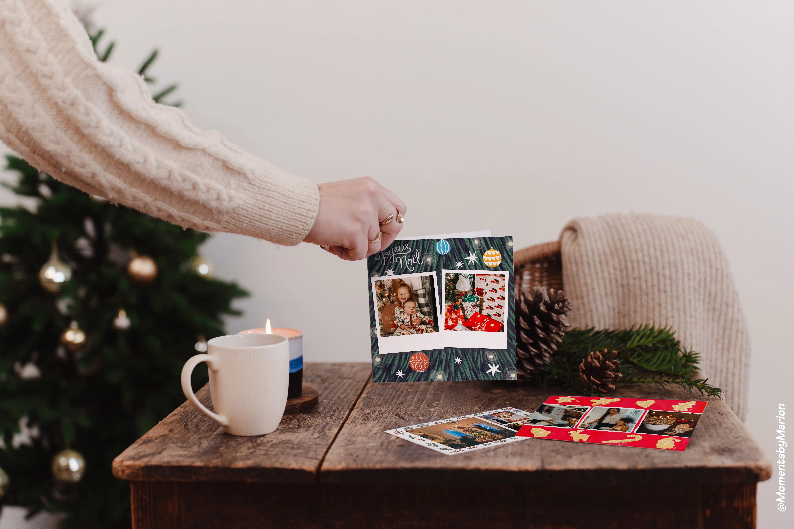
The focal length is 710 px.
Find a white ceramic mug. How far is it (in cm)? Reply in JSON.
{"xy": [244, 381], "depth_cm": 61.3}
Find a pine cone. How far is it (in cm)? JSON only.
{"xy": [539, 327], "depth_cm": 75.2}
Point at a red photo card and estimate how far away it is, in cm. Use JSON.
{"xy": [615, 421], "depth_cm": 62.9}
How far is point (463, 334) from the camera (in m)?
0.734
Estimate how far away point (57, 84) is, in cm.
57.6
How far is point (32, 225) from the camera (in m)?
1.108
